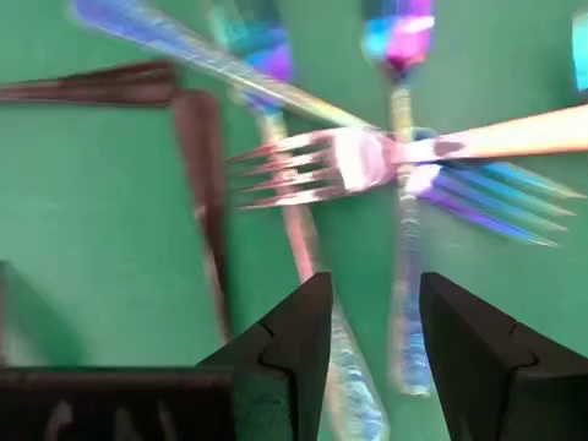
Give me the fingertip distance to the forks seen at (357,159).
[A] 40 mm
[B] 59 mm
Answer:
[B]
